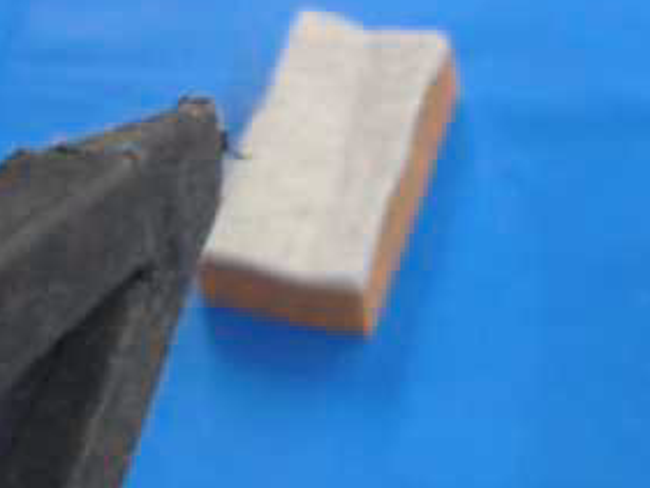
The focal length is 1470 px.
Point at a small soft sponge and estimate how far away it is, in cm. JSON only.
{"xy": [322, 190], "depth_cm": 45.7}
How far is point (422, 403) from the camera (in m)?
0.444
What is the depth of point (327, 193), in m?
0.456
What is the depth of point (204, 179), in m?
0.159
